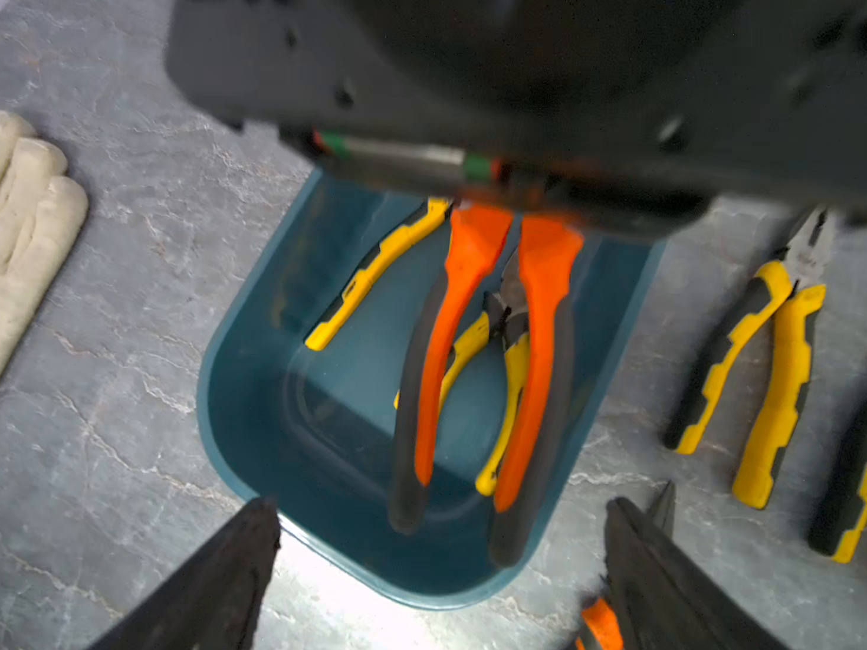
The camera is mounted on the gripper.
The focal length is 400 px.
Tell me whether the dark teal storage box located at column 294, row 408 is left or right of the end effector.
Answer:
left
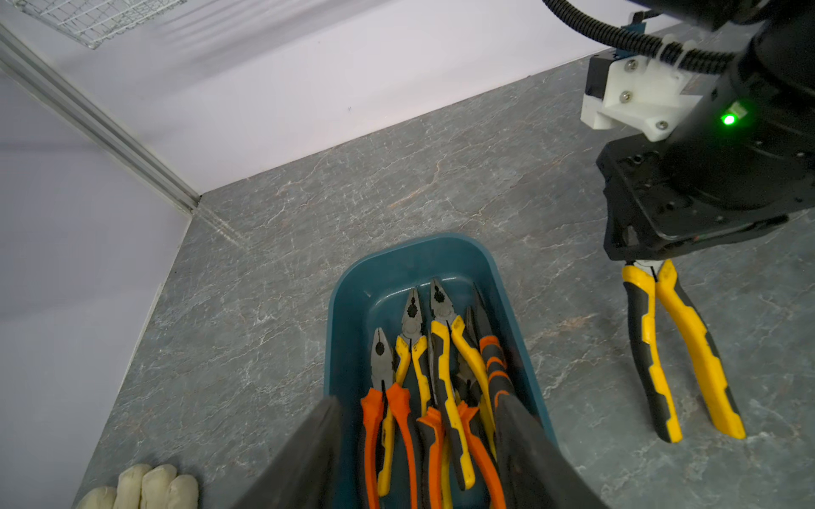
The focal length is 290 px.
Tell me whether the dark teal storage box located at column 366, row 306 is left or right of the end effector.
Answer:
left
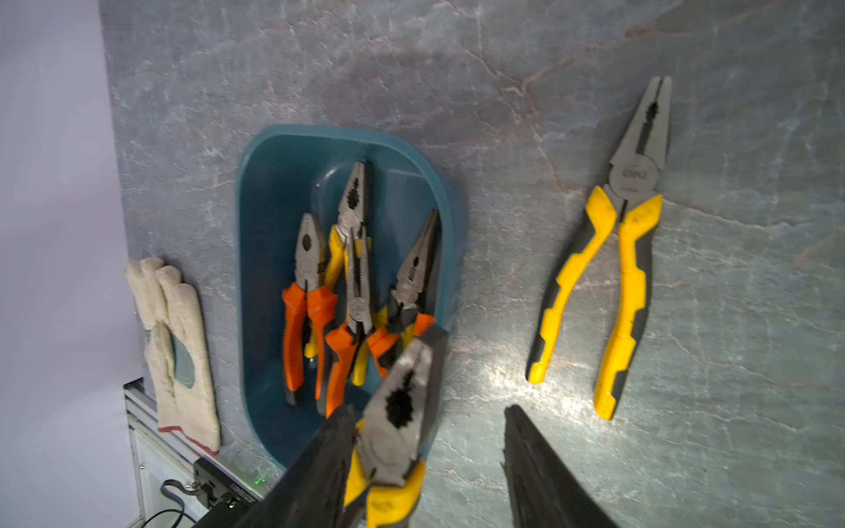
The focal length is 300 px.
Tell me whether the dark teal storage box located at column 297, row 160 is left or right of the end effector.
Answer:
left
